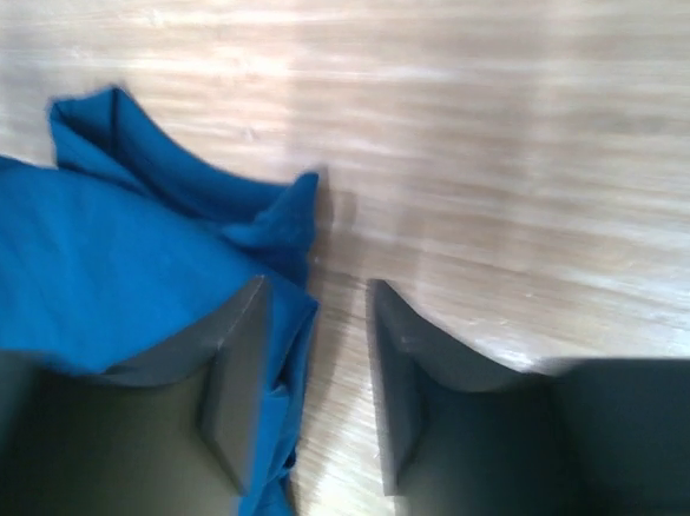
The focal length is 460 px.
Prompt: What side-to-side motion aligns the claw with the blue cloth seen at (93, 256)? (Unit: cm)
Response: From here, 10.9 cm to the left.

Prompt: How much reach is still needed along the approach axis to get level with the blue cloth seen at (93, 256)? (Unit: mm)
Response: That'd be 51 mm.

